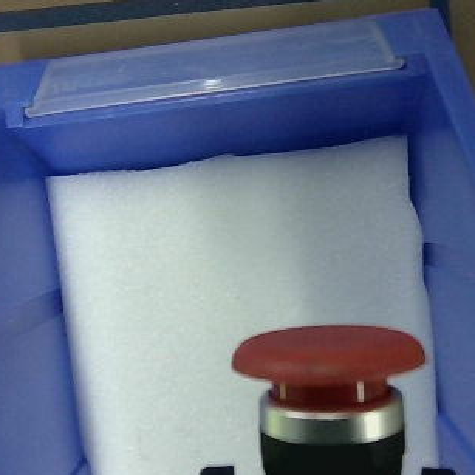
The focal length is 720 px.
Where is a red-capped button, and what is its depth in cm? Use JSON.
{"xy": [324, 367], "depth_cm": 12.8}
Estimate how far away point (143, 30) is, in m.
0.36
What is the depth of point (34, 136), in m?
0.31
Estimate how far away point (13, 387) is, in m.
0.28
